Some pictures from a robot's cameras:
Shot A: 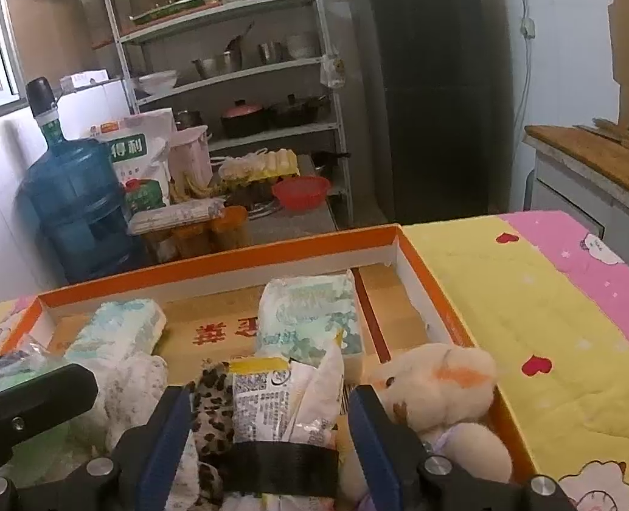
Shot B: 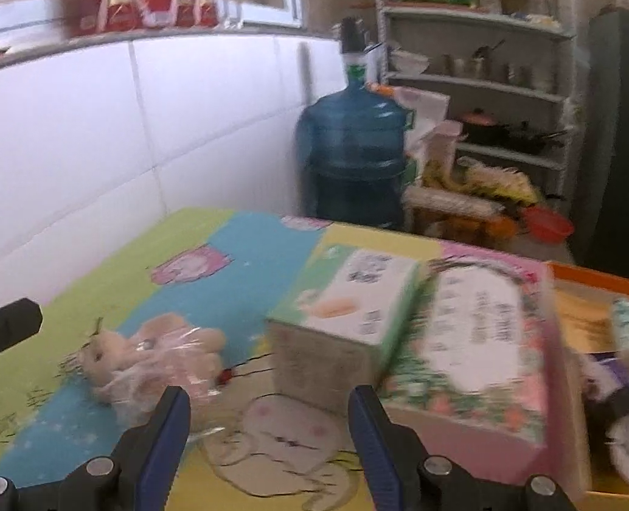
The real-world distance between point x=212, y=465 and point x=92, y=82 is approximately 432 mm.
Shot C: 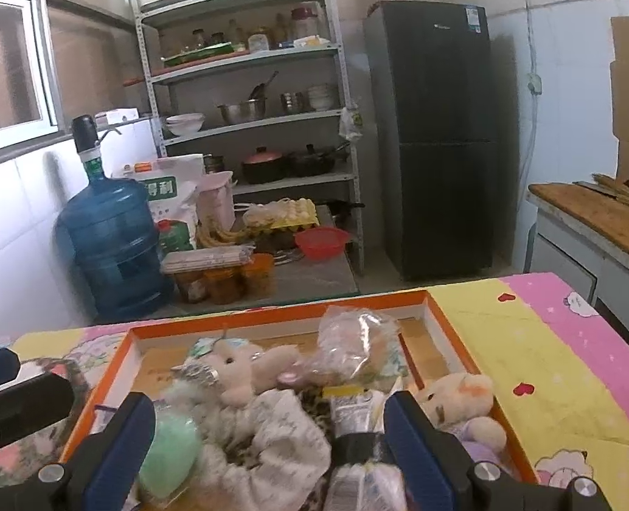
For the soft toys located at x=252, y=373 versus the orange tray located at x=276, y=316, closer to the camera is the soft toys.
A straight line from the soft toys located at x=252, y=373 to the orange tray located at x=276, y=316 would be 111 mm long.
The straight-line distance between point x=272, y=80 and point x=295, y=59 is 192 mm.
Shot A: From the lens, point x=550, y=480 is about 64 mm away.
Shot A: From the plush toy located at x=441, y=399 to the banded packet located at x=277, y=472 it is 63 mm.
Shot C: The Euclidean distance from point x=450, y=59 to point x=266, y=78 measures 1038 mm.
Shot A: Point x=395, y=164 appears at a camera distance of 1753 mm.
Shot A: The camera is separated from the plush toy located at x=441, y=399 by 119 mm.
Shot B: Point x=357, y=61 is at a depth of 861 mm.
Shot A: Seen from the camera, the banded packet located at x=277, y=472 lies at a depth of 114 mm.
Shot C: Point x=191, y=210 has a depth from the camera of 1337 mm.
